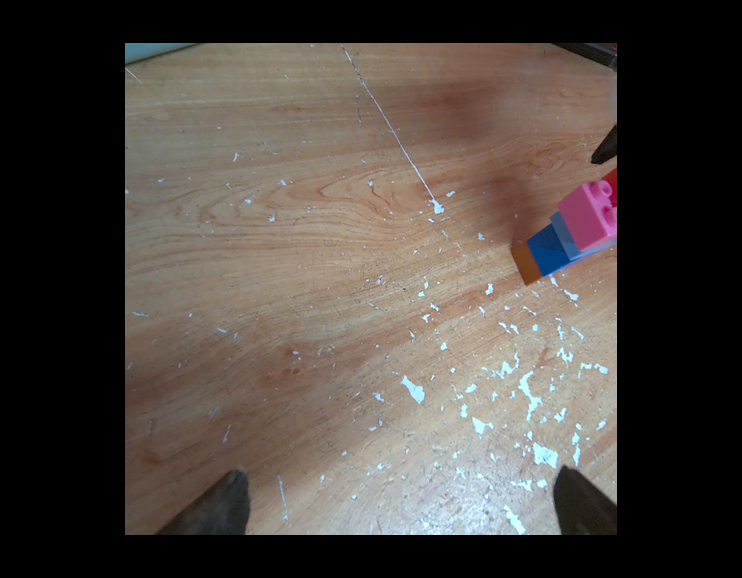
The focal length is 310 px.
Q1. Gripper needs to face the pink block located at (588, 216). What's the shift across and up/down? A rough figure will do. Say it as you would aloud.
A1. right: eleven centimetres, then up: five centimetres

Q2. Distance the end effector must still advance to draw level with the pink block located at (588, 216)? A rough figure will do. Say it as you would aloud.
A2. twelve centimetres

